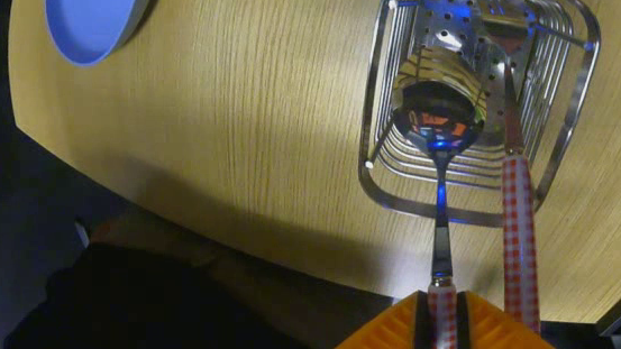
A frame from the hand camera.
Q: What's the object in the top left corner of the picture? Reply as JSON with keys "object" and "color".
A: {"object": "bowl or dish, partly out of frame", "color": "blue"}
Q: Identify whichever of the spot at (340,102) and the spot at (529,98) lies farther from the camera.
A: spot at (340,102)
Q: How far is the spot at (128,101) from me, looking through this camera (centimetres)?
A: 33.2
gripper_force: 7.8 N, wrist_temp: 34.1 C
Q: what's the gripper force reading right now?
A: 7.8 N
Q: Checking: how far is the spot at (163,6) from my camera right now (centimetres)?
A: 25.9
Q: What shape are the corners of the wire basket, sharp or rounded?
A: The wire basket has rounded corners.
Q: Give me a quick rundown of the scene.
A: A light wood-grain tabletop holds a metal wire basket on the right, with shiny metal utensils with red and white patterned handles over it. A blue dish is partly visible at the top left, and orange gripper parts show at the bottom edge. The area past the table edge is dark.
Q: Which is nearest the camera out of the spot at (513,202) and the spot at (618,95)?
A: spot at (513,202)
